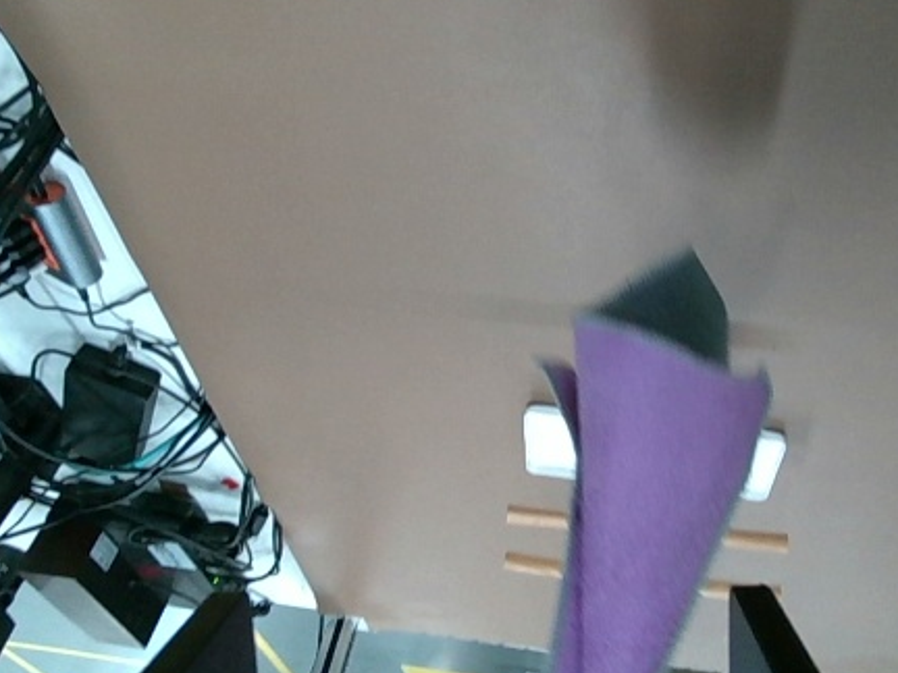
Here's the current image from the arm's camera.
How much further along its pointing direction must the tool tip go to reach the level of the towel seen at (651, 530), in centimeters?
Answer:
9.1
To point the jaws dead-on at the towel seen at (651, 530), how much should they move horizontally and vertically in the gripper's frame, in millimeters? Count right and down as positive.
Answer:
(45, 23)
